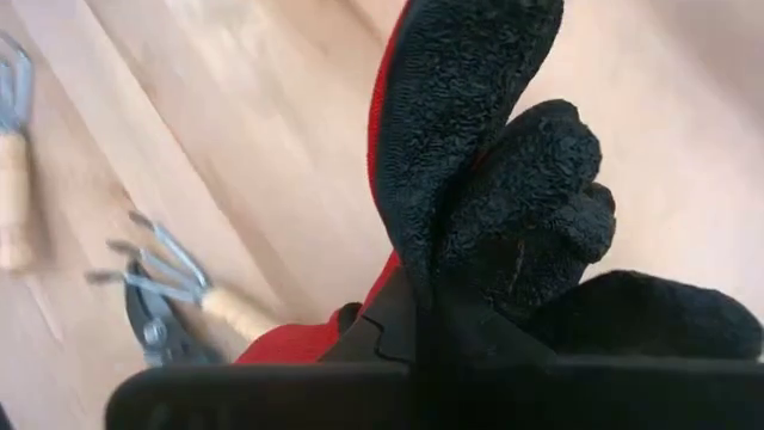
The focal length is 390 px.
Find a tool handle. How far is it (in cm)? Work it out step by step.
Location: (223, 303)
Endpoints: (230, 325), (247, 301)
Apparent span = √((247 − 230)² + (325 − 301)²) = 29 px
Physical span ≈ 1.5 cm
Depth = focal length × physical span ÷ apparent span = 390 × 1.5 ÷ 29 = 20.2 cm
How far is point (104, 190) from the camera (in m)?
0.249
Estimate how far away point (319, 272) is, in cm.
22.0
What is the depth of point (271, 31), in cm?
23.8
